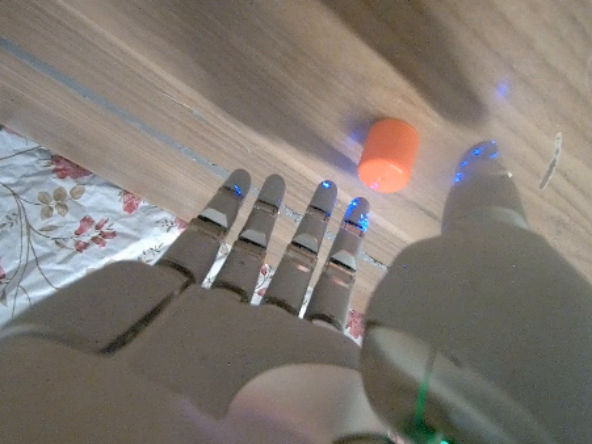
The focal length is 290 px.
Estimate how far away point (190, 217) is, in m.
0.457
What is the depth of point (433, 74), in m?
0.122
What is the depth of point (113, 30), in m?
0.171
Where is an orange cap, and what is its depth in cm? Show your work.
Position in the image: (386, 154)
Opposite edges: (364, 149), (415, 162)
Size in the image = √((415 − 364)² + (162 − 149)²) = 53 px
Actual size ≈ 2.6 cm
Distance from the camera = focal length × actual size ÷ size in the image = 290 × 2.6 ÷ 53 = 14.2 cm
